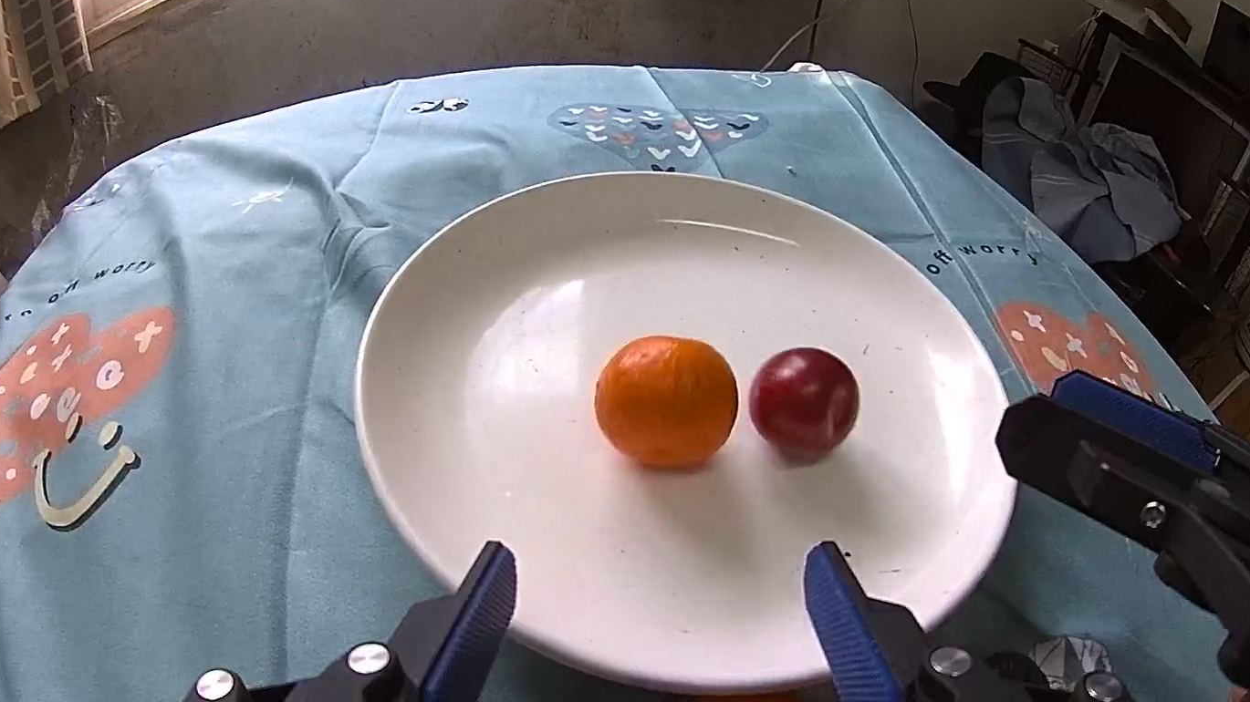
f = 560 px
I need the width of the red plum.
Answer: 3.8 cm
Which is farther from the spot the photo was taken from, the light blue cloth or the white plate?
Answer: the light blue cloth
Tell me the distance from the camera to the red plum.
Answer: 18.1 cm
